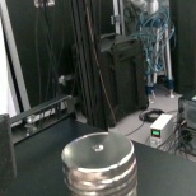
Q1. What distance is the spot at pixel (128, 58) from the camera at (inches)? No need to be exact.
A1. approx. 78 in

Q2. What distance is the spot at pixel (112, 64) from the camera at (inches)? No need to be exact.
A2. approx. 74 in

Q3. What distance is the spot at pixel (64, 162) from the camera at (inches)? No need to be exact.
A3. approx. 6 in

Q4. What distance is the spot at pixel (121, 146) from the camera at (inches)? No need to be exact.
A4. approx. 6 in

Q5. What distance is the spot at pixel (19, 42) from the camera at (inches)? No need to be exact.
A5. approx. 73 in

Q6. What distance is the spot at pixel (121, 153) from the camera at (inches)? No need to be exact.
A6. approx. 6 in

